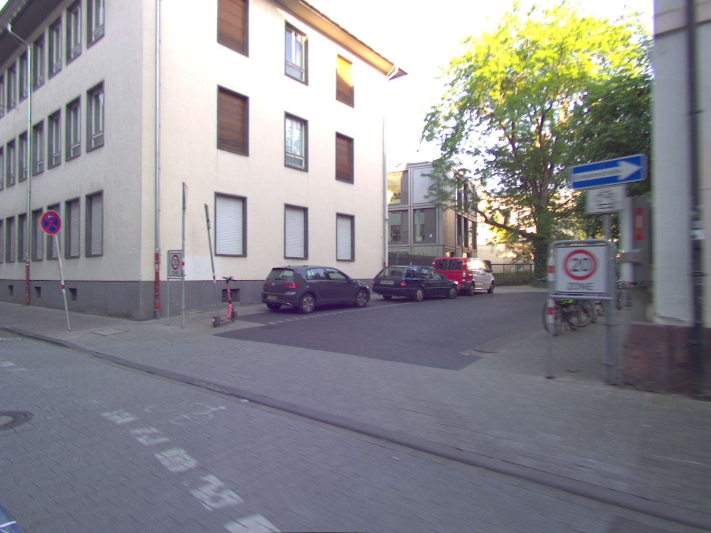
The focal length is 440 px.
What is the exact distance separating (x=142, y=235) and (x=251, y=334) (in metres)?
4.80

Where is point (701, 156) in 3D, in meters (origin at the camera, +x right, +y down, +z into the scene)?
(3.57, -1.12, 4.87)

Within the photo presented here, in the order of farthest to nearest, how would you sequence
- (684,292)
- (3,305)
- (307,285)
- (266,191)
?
(3,305) → (266,191) → (307,285) → (684,292)

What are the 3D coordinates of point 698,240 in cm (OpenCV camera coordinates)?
(361, -27, 497)

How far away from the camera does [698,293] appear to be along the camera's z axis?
4.96 metres

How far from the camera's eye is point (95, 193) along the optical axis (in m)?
13.9

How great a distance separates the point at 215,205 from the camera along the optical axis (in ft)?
46.6

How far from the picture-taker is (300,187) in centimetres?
1747

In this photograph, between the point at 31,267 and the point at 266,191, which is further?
the point at 31,267

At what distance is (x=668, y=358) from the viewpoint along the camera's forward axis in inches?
201

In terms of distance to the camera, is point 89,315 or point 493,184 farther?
point 493,184

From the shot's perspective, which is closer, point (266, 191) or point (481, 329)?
point (481, 329)

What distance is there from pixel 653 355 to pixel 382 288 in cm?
1295

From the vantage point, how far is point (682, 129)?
5.02 metres

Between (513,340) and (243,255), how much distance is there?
9415 mm

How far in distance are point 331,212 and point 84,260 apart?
31.4ft

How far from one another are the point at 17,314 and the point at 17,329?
15.8ft

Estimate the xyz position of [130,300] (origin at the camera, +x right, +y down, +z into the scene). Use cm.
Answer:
(-644, 96, 1230)

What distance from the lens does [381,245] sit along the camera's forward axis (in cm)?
2214

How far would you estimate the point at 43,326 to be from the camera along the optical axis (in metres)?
11.8

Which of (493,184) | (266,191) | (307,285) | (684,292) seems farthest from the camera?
(493,184)

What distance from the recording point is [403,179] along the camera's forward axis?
1576 inches

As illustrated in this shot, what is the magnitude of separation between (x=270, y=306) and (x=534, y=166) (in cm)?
2638
